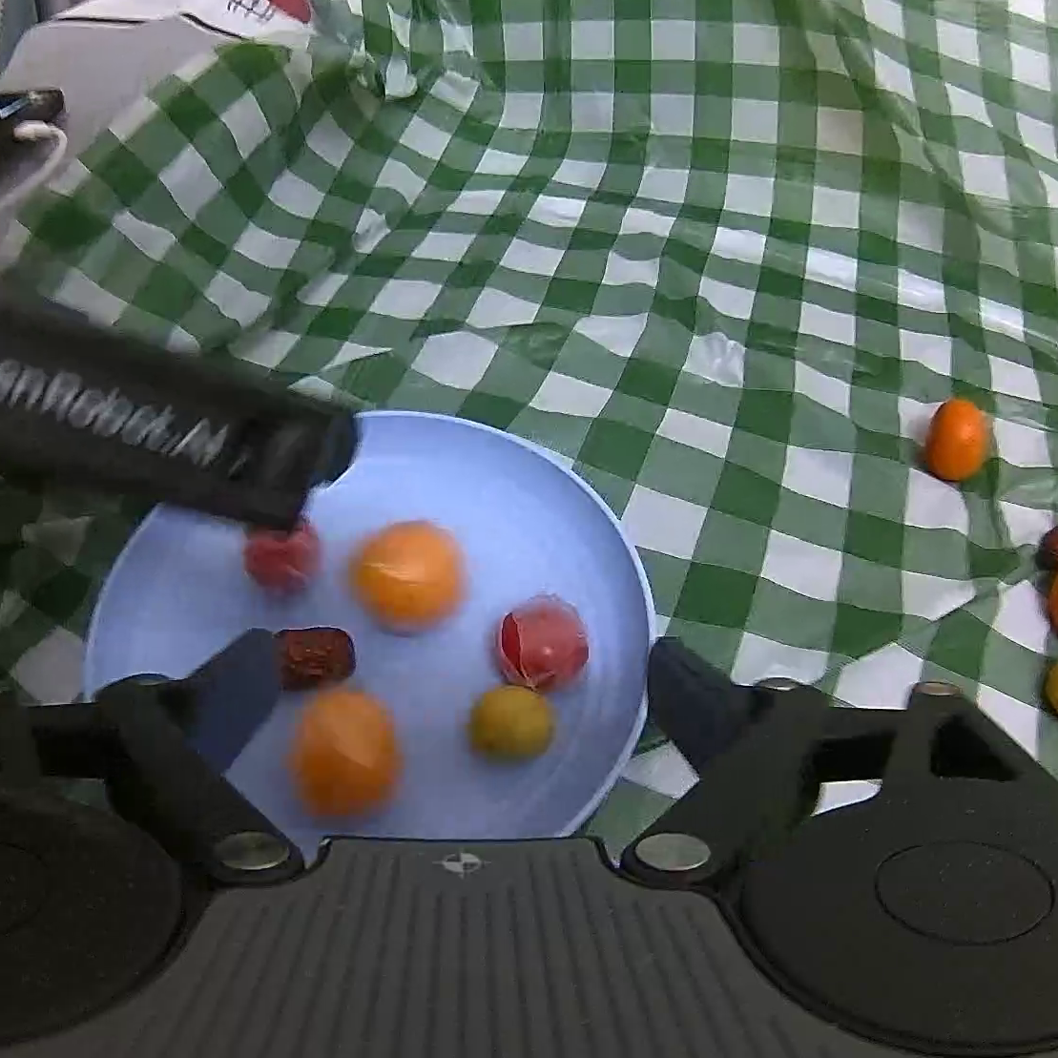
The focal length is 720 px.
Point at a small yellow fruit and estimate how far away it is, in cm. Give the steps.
Location: (509, 718)
Opposite edges: (469, 722), (553, 722)
Span in pixels = 553 - 469 = 84 px
True span ≈ 2.6 cm
Depth = focal length * true span / span in pixels = 720 * 2.6 / 84 = 22.3 cm
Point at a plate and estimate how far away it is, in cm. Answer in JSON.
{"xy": [530, 529], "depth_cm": 27.4}
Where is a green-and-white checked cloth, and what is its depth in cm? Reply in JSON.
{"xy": [679, 162], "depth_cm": 46.0}
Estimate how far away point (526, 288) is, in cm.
39.6
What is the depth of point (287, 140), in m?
0.413
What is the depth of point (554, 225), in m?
0.442
